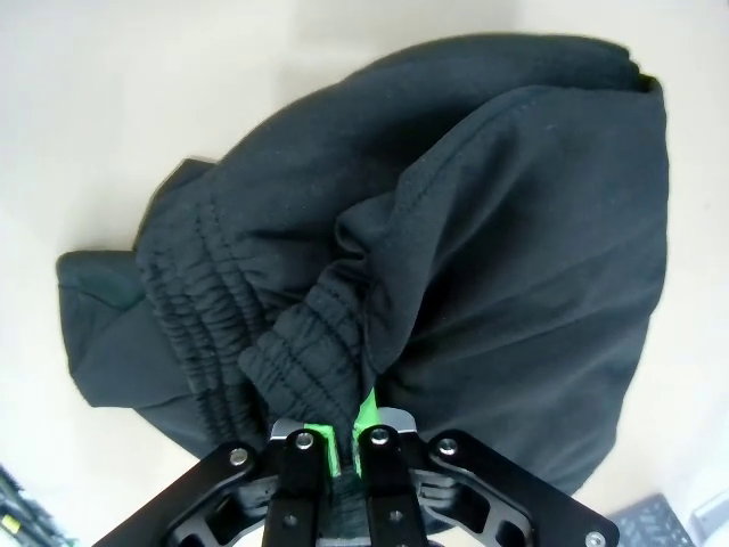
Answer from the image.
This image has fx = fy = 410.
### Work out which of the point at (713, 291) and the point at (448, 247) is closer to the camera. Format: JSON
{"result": "point at (448, 247)"}

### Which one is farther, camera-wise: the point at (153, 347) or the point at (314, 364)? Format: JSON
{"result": "point at (153, 347)"}

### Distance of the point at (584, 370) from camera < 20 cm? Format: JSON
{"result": true}

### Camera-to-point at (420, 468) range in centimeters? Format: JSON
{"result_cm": 9.6}

